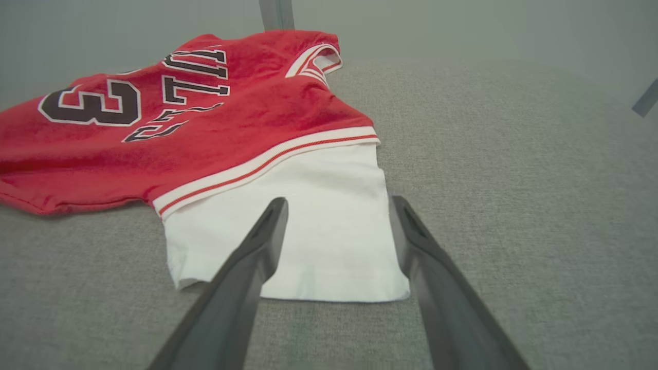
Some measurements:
Which one is more distant from the lens: the point at x=576, y=280 or the point at x=605, y=192?
Answer:
point at x=605, y=192
dist the point at x=156, y=346 to the point at x=603, y=106 (metres)? No need to be exact. Just the number.
Answer:
0.43
What's the depth to the point at x=603, y=106 (metres)? No need to be exact. Just the number.
Answer:
0.25
how far apart the point at x=576, y=280 and the point at x=355, y=249
Report lengths in metres. No need to be exact. Just the number.
Answer:
0.12
please estimate depth for the point at x=355, y=249
Report lengths in metres. No need to be exact. Just the number.
Answer:
0.15
